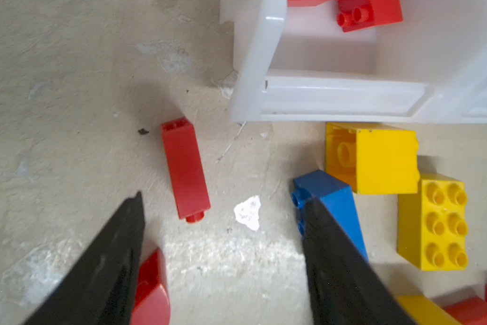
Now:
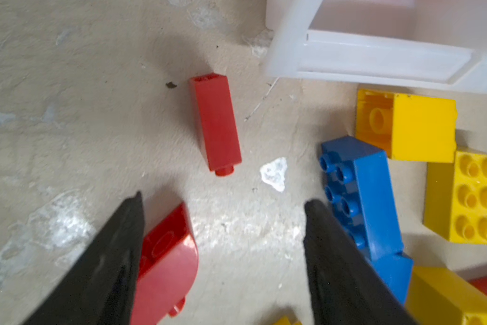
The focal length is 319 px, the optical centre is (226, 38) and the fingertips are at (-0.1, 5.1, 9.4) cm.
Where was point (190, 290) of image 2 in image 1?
out of view
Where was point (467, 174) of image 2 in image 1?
[434, 202]
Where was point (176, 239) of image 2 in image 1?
[150, 287]
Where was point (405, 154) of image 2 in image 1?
[370, 188]
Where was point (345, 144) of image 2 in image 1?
[315, 179]
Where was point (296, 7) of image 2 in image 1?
[251, 58]
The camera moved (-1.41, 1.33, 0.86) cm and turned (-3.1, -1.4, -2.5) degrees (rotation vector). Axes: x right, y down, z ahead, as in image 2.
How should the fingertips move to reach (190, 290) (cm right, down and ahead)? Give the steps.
Match in image 1: out of view, so can't triangulate
Depth by eye ~ 16.7 cm
Right of the camera ~ -1.9 cm
Down from the camera ~ 12.4 cm
From the fingertips = (right, down, depth) - fingertips = (-1.9, 12.4, 16.7) - (-0.1, 5.1, 9.4) = (-1.8, 7.3, 7.3) cm
Between the fingers? no
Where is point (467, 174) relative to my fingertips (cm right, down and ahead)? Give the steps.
Match in image 1: (434, 202)
Lens distortion: small
With the camera's turn undone = (434, 202) rotated by (3.1, 1.4, 2.5) degrees = (433, 192)
Parallax in x = 433 - 467 = -34 px
Pixels from centre = 433 - 226 = 207 px
Depth = (focal length * move right - pixels from centre * move ahead) / parallax = (319 * (-1.41) - 207 * 0.86) / (-34) = (-449.79 - 178.02) / (-34) = -627.81 / (-34) = 18.5 cm
Right of the camera ~ 14.1 cm
Down from the camera ~ 7.4 cm
From the fingertips = (right, down, depth) - fingertips = (14.1, 7.4, 18.5) - (-0.1, 5.1, 9.4) = (14.2, 2.3, 9.1) cm
Between the fingers? no
